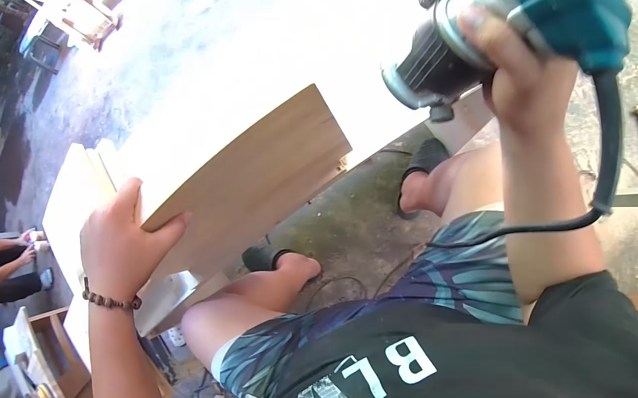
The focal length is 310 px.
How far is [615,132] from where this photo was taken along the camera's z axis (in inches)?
3.78

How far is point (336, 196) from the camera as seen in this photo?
1037 millimetres

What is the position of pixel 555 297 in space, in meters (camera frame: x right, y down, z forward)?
(0.219, 0.086, 0.212)

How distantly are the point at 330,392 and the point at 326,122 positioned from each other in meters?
0.279

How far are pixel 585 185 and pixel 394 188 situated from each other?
76.1cm

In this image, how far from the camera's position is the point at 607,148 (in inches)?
3.94

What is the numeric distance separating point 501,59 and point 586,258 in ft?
0.721

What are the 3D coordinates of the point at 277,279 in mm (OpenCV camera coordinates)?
(-114, 212, 795)

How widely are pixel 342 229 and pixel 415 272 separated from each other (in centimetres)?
56.6

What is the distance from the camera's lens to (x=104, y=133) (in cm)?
136.8

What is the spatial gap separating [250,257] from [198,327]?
18.29 inches

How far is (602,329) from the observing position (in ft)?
0.452

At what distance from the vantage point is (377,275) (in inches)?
39.03

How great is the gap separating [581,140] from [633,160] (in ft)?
1.050

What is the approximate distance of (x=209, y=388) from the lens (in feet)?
3.666

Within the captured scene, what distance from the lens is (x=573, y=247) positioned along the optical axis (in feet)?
0.691

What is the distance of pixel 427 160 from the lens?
35.33 inches

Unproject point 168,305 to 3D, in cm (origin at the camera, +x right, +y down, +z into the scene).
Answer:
(-34.1, 21.9, 58.9)
